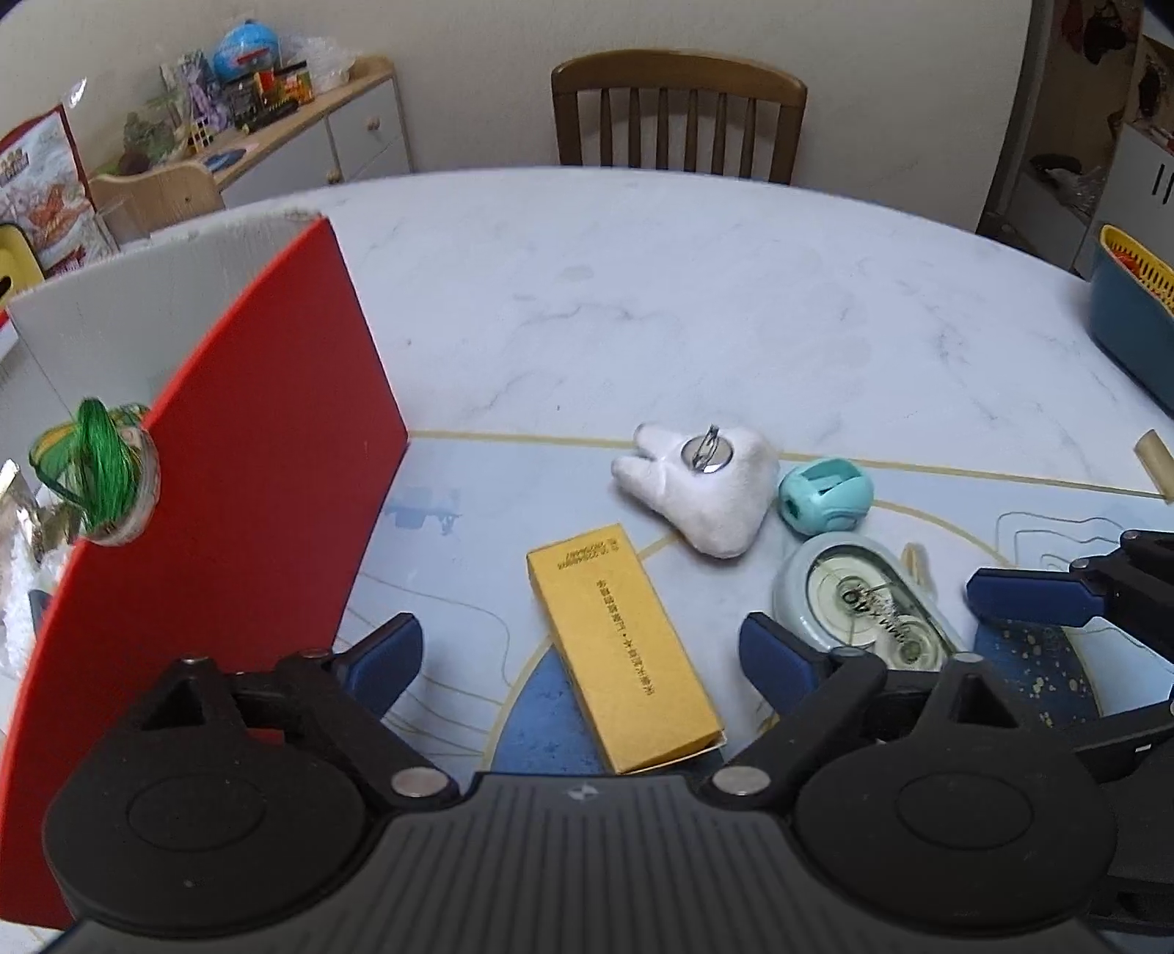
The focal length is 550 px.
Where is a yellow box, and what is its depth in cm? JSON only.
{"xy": [621, 646], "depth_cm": 14.2}
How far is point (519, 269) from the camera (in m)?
0.310
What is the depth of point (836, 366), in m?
0.252
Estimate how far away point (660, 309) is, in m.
0.281
